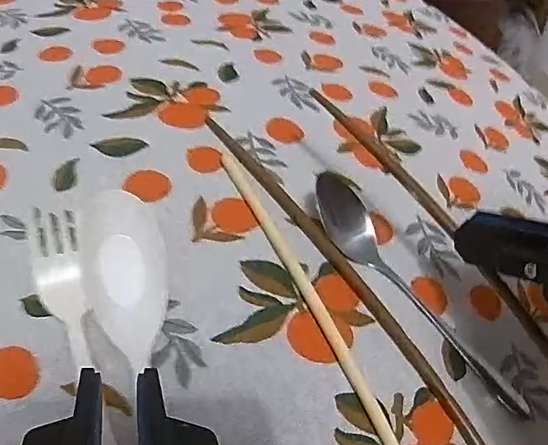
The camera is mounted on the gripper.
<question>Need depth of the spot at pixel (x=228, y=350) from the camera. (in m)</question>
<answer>The spot at pixel (x=228, y=350) sits about 0.181 m away.</answer>
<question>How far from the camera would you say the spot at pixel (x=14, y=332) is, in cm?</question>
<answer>The depth is 16.2 cm.</answer>
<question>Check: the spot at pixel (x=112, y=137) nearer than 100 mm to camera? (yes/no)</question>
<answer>no</answer>
